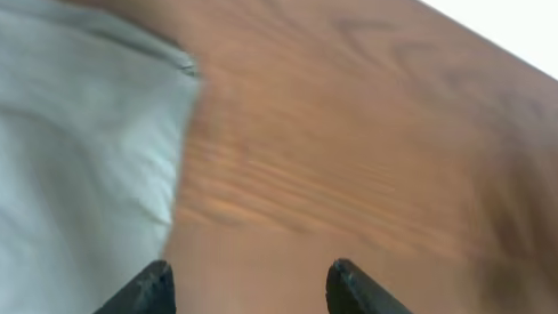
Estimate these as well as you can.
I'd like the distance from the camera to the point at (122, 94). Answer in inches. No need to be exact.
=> 11 inches
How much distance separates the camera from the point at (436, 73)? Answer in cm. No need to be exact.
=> 54 centimetres
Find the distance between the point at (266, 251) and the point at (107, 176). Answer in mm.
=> 162 millimetres
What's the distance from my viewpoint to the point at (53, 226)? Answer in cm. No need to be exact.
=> 24 centimetres
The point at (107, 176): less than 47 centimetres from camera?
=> yep
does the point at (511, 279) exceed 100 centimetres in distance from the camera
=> nope
